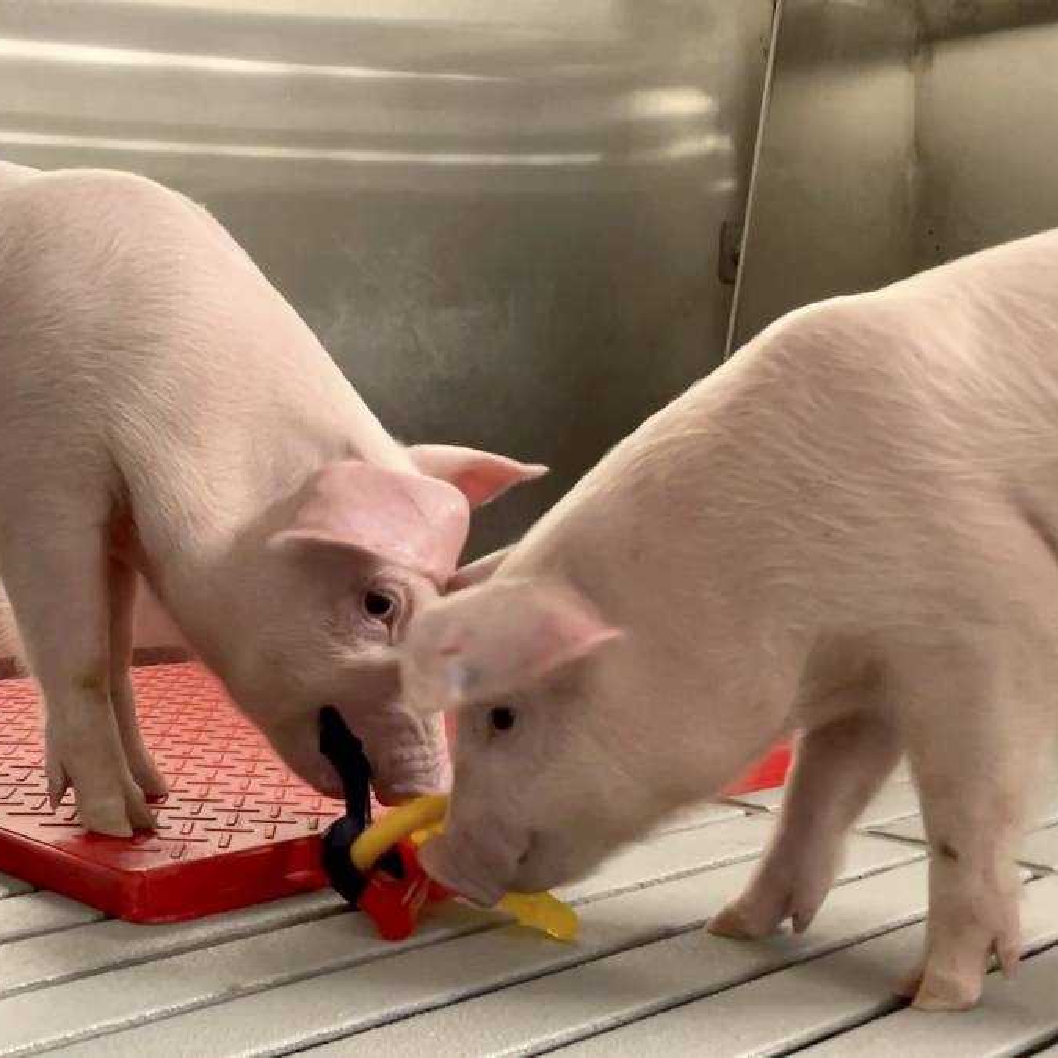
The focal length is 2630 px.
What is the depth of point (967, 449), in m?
1.338
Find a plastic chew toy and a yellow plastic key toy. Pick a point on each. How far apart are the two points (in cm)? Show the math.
Plastic chew toy: pixel (394, 851), depth ~ 149.9 cm
Yellow plastic key toy: pixel (427, 829), depth ~ 150.2 cm
Offset across the image ~ 2.3 cm
Depth offset = 150.2 - 149.9 = 0.3 cm
Total distance = sqrt(offset across the image**2 + depth offset**2) = sqrt(2.3**2 + 0.3**2) = 2.3 cm
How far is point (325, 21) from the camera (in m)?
2.300
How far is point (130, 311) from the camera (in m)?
1.578
